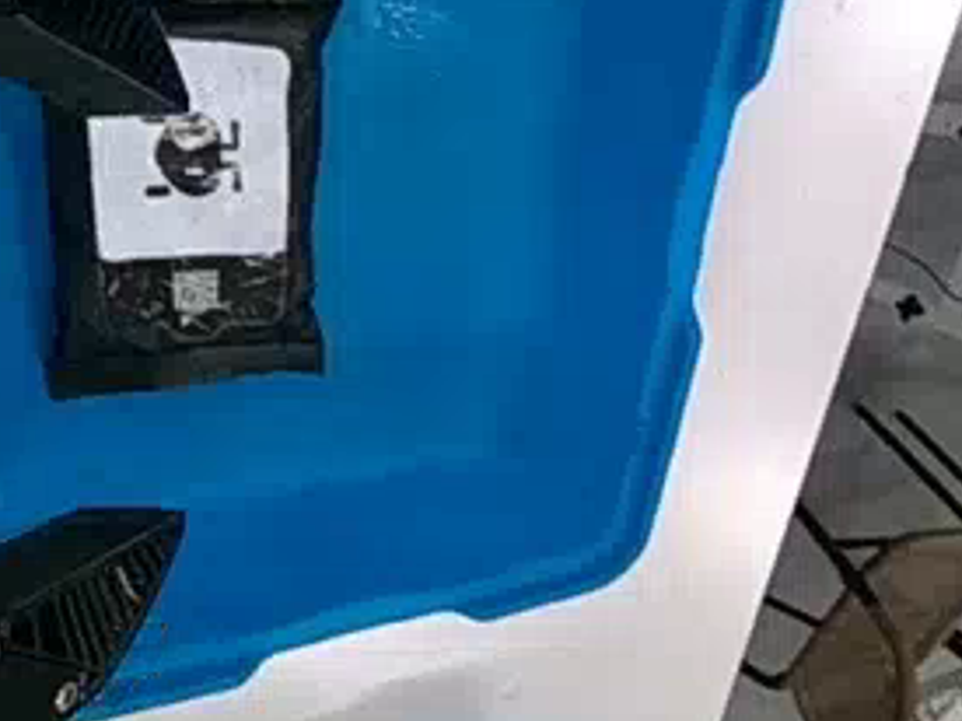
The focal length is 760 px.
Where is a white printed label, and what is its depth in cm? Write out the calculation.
Pixel: (190, 176)
Edge pixels: (188, 40), (188, 257)
Apparent span = 257 − 40 = 217 px
Actual span ≈ 6.5 cm
Distance = focal length × actual span ÷ apparent span = 760 × 6.5 ÷ 217 = 22.8 cm
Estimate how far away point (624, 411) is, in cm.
29.6
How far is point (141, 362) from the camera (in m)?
0.244
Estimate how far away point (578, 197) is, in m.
0.297
